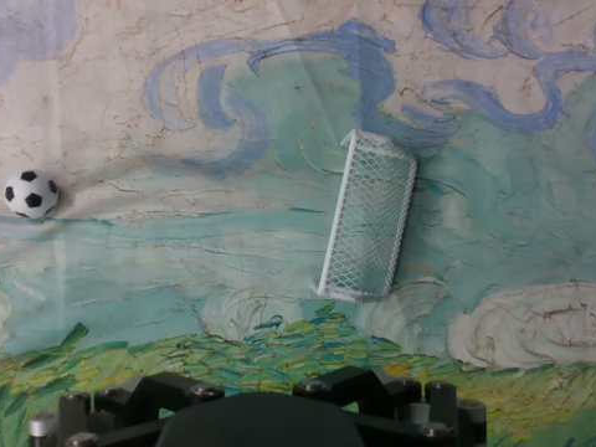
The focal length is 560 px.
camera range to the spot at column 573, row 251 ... 43.2 cm
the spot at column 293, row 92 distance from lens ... 41.6 cm
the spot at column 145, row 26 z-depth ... 40.9 cm
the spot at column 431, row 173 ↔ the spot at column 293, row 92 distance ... 11.9 cm
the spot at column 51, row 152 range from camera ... 40.4 cm
